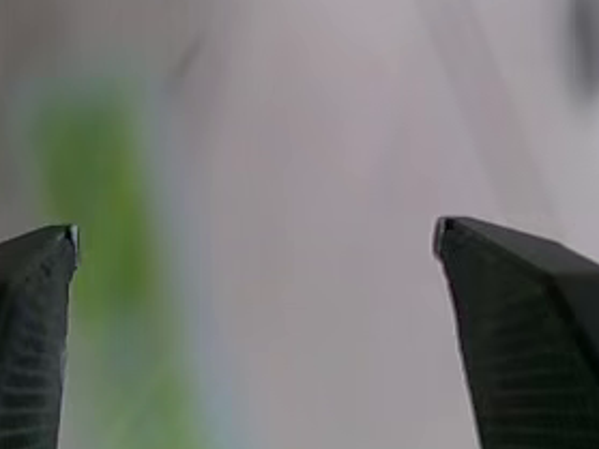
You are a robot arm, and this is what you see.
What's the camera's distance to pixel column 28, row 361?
7.5 cm

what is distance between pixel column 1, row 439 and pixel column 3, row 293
1.3 cm

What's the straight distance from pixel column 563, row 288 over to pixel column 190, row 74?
11.5 cm

